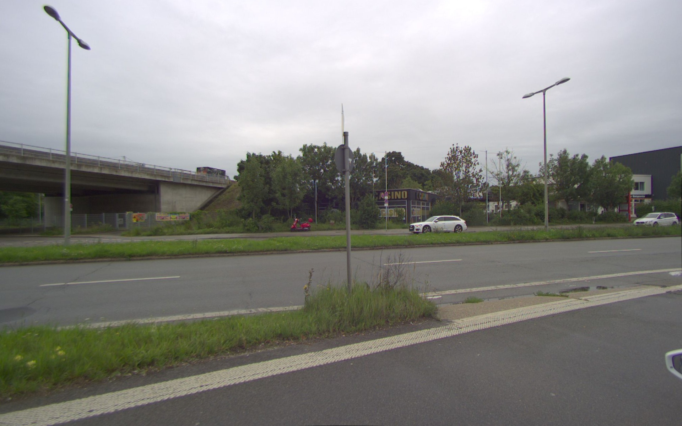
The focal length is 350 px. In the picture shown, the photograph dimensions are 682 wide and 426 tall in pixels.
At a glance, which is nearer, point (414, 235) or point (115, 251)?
point (115, 251)

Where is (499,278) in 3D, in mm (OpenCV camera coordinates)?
(3710, 1444, 8312)

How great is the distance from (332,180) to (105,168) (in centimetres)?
2608

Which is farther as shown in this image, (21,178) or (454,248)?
(21,178)

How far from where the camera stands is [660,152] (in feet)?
215

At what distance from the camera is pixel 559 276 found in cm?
848

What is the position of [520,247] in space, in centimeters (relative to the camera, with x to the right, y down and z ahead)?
(712, 125, 1408)

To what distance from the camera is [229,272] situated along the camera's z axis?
359 inches

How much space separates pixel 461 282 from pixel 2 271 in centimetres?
1199

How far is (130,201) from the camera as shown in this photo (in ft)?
164

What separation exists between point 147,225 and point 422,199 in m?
33.3

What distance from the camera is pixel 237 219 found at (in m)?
33.5

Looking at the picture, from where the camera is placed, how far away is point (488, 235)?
17394 millimetres

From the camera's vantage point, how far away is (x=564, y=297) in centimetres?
601

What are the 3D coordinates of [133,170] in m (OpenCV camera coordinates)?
(-25.87, -5.27, 43.06)

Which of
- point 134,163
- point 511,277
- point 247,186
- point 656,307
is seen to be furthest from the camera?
point 134,163

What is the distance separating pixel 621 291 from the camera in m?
6.52

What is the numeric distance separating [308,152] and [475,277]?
1348 inches

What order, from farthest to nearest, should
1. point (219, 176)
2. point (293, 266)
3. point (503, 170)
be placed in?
point (219, 176) → point (503, 170) → point (293, 266)

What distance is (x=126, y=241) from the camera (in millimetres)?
14760

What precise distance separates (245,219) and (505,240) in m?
21.8

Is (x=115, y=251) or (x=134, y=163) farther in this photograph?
(x=134, y=163)

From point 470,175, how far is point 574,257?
90.3 feet
